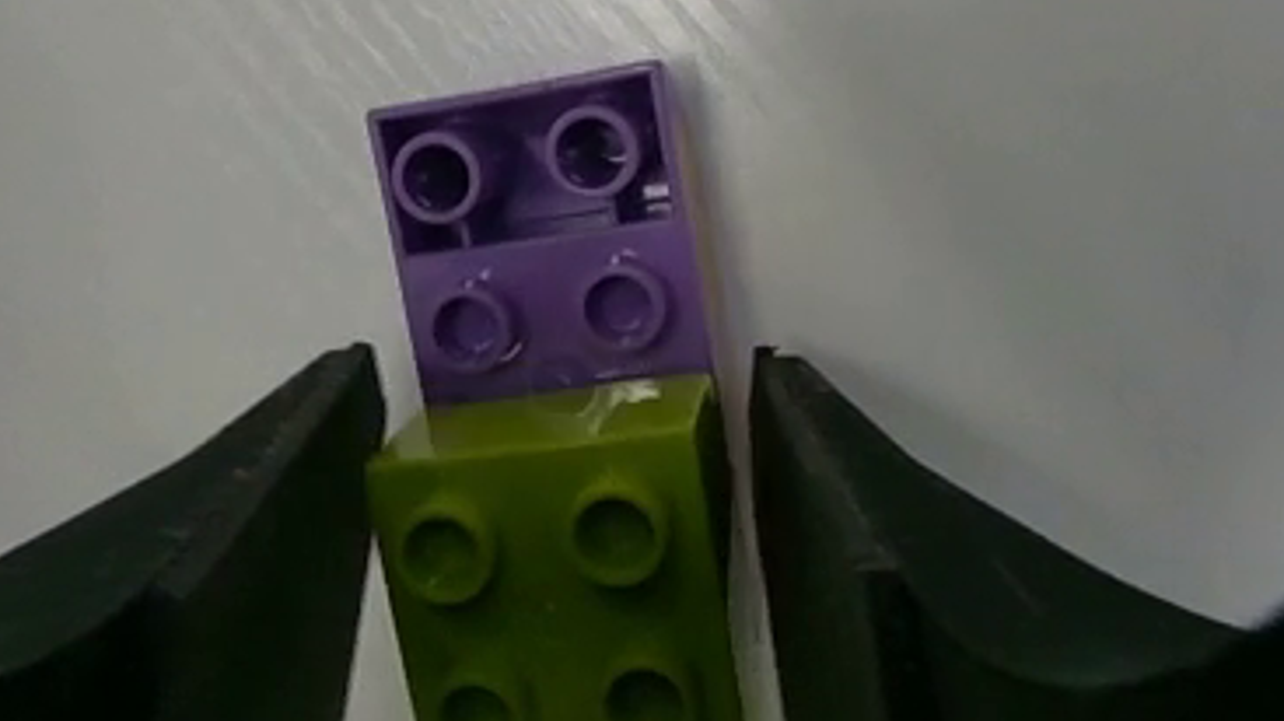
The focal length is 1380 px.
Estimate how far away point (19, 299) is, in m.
0.172
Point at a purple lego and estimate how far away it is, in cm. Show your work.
Pixel: (547, 253)
Edge pixels: (517, 89), (568, 385)
Size in pixels = √((568 − 517)² + (385 − 89)²) = 300 px
Physical size ≈ 3.1 cm
Depth = focal length × physical size / size in pixels = 1380 × 3.1 / 300 = 14.3 cm
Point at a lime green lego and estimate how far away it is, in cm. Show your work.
Pixel: (554, 526)
Edge pixels: (409, 671), (729, 638)
Size in pixels = √((729 − 409)² + (671 − 638)²) = 322 px
Physical size ≈ 3.0 cm
Depth = focal length × physical size / size in pixels = 1380 × 3.0 / 322 = 12.9 cm
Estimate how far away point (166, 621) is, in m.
0.082
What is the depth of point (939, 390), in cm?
15.7
